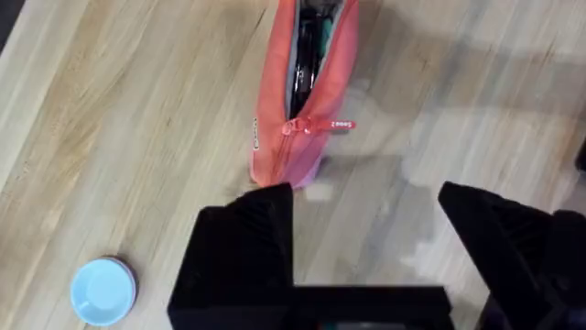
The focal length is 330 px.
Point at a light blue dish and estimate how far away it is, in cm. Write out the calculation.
Position in the image: (104, 283)
Opposite edges: (74, 309), (131, 275)
Size in pixels = sqrt((131 - 74)^2 + (309 - 275)^2) = 66 px
Real size: about 8.4 cm
Depth = focal length * real size / size in pixels = 330 * 8.4 / 66 = 42.0 cm
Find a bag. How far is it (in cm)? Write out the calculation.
Position in the image: (309, 60)
Opposite edges: (260, 88), (342, 96)
Size in pixels = sqrt((342 - 260)^2 + (96 - 88)^2) = 82 px
Real size: about 8.9 cm
Depth = focal length * real size / size in pixels = 330 * 8.9 / 82 = 35.8 cm
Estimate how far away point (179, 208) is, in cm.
41.9
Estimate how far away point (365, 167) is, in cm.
40.1
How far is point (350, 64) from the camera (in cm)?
33.7
